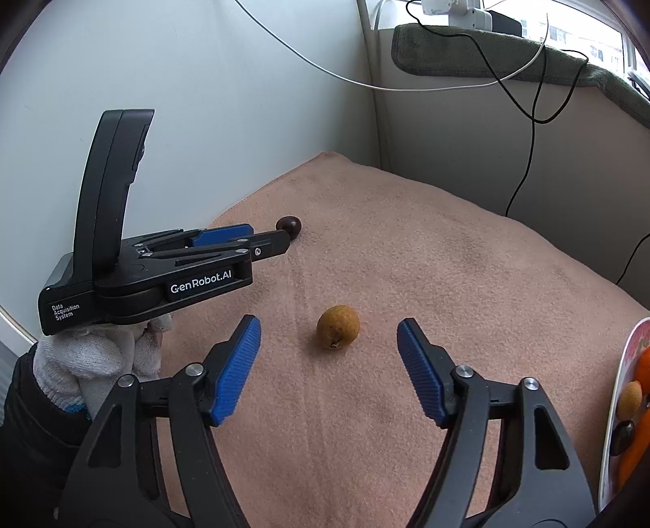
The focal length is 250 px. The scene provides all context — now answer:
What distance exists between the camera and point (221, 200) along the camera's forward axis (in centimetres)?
27.3

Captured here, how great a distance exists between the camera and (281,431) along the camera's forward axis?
0.125 metres

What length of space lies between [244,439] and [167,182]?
0.241 metres

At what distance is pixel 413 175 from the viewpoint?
42.5 centimetres

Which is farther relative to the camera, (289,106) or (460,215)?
(289,106)

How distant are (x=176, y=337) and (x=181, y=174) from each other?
16.3cm

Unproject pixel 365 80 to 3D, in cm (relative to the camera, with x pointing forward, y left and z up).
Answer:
(34.1, -6.5, 29.5)

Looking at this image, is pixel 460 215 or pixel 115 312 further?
pixel 460 215

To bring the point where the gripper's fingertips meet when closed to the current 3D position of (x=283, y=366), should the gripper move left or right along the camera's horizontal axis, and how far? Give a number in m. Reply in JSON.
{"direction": "left", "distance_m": 0.031}

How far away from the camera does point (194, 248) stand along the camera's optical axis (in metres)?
0.129

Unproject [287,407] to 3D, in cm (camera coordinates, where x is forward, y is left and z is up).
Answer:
(13.7, 2.5, -9.6)

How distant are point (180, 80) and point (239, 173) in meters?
0.135

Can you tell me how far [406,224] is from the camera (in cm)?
22.4

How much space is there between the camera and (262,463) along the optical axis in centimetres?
11.0

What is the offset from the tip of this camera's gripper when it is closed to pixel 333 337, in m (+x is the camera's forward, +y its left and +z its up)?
(0.021, -0.003, -0.014)

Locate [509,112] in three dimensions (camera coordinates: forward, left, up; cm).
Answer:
(22.1, -24.0, 18.9)

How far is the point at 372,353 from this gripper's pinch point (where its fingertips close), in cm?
4.7

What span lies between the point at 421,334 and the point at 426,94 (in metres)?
0.365

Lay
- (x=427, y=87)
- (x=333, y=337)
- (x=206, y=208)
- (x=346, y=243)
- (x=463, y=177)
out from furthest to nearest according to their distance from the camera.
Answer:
(x=463, y=177) → (x=427, y=87) → (x=206, y=208) → (x=346, y=243) → (x=333, y=337)

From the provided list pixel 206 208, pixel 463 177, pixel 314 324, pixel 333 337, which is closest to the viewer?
pixel 333 337

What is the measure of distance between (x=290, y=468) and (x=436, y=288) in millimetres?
160

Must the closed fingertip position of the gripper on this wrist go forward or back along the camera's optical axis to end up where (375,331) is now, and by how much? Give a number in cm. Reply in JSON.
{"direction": "forward", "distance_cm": 3.5}

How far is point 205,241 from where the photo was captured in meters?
0.187

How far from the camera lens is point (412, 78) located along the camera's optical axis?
29.7 cm

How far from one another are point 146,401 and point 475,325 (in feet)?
0.610

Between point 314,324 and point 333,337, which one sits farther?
point 314,324

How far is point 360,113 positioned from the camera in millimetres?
370
